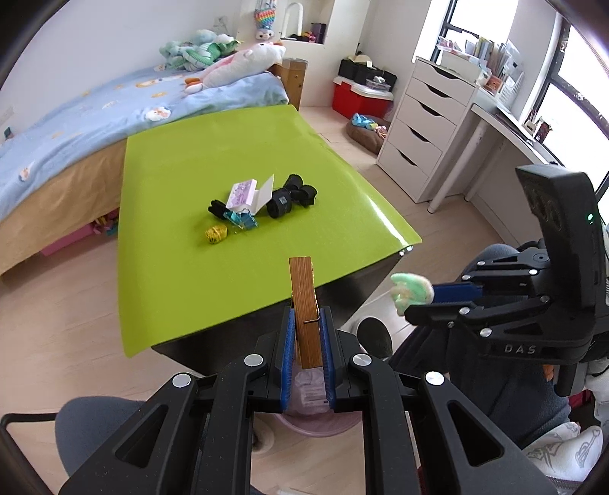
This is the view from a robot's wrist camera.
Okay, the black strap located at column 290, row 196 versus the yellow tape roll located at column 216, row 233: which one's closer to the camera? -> the yellow tape roll
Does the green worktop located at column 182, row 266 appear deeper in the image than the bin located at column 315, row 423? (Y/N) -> N
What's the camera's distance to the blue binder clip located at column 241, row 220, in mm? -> approx. 301 millimetres
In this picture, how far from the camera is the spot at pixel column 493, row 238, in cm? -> approx. 109.4 centimetres
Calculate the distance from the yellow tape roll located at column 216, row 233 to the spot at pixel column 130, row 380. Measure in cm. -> approx. 55.5 centimetres
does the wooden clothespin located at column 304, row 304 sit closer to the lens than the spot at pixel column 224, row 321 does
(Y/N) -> Y
